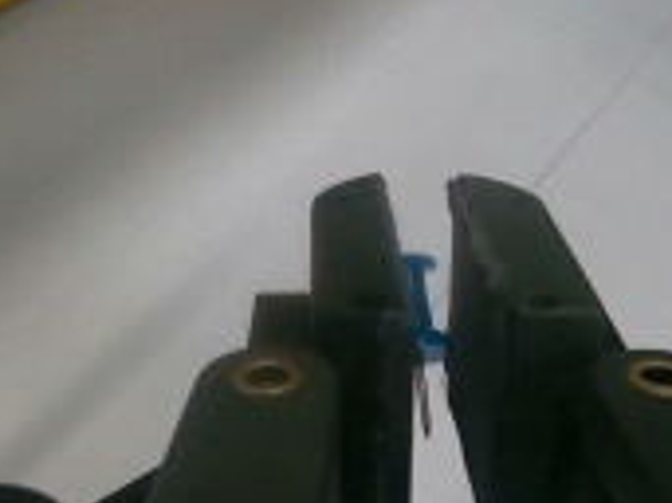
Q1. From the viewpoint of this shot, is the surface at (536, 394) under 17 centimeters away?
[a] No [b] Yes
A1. [b]

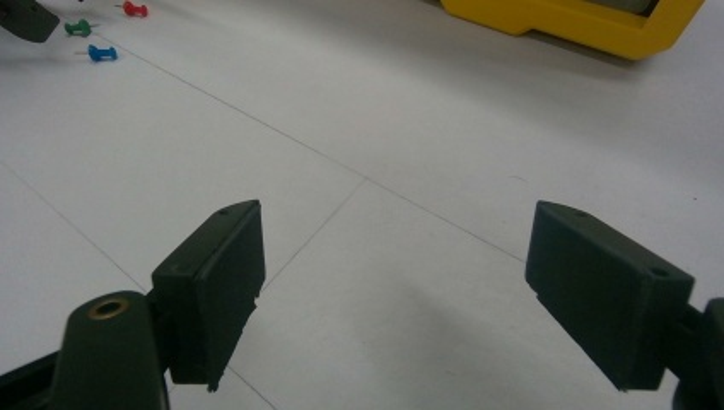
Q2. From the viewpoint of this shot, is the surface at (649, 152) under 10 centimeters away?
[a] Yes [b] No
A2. [b]

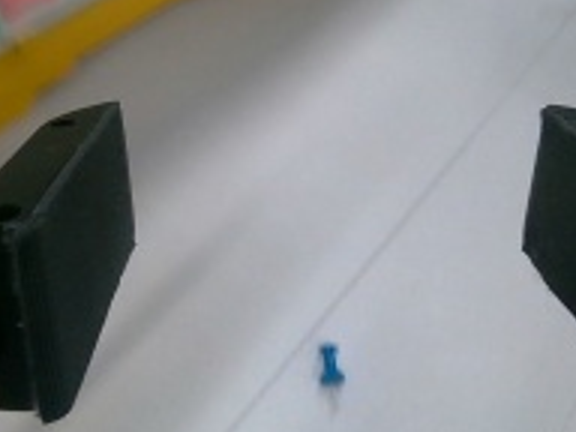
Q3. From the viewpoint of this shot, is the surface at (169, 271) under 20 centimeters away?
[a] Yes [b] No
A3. [b]

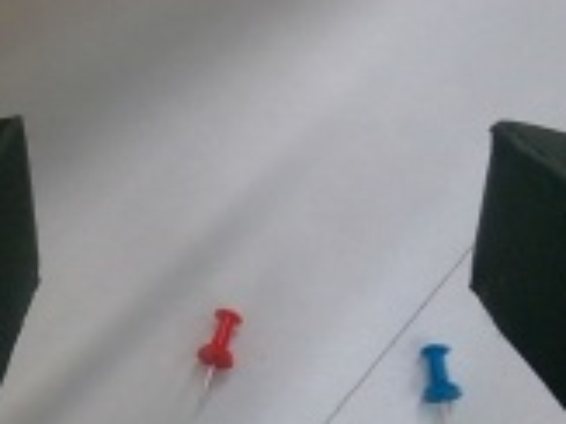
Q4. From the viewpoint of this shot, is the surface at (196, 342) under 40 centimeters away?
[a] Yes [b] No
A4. [a]

